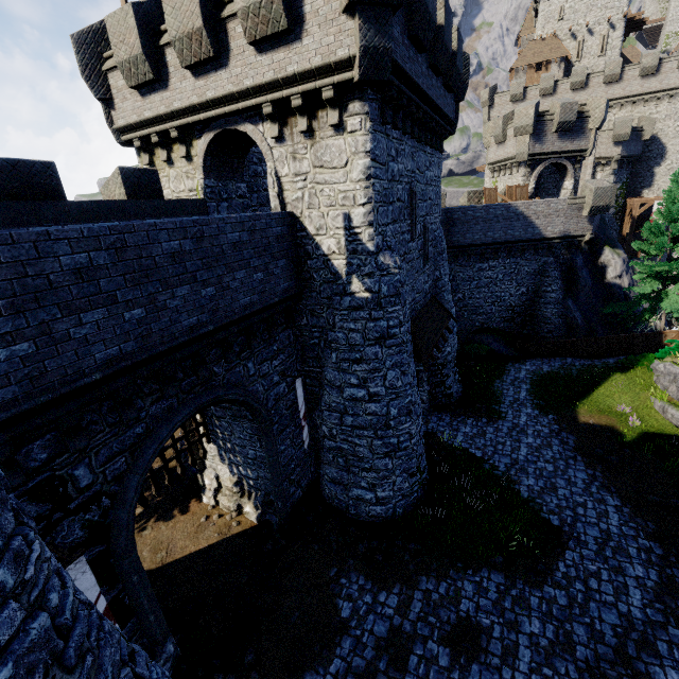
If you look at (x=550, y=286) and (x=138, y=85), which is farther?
(x=550, y=286)

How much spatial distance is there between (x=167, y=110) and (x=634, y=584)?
2046 cm

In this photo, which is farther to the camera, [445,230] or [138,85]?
[445,230]

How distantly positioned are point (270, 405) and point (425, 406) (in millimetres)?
10201

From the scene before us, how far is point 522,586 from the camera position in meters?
10.1

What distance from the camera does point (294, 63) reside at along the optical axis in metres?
8.92

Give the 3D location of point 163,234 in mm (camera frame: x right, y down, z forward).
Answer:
(-3638, -2166, 7035)

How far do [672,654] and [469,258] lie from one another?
2139 cm

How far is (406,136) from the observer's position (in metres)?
11.7

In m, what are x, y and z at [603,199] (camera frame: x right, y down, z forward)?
(17.80, -9.42, 22.92)

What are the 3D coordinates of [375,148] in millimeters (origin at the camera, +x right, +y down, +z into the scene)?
(995, -5359, 9500)

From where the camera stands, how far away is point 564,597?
975cm

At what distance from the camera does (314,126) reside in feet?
32.0

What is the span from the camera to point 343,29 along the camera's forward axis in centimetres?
816

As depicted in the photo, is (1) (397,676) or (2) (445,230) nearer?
(1) (397,676)

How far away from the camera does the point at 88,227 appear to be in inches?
228

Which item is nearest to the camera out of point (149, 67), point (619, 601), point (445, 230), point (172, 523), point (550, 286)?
point (619, 601)

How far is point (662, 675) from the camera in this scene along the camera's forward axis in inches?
314

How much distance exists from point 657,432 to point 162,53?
80.6ft

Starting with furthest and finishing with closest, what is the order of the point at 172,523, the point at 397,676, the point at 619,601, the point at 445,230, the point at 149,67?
the point at 445,230
the point at 172,523
the point at 149,67
the point at 619,601
the point at 397,676

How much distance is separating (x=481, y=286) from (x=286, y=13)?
70.4 ft

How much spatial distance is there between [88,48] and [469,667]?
2169cm

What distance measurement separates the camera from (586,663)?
834 cm
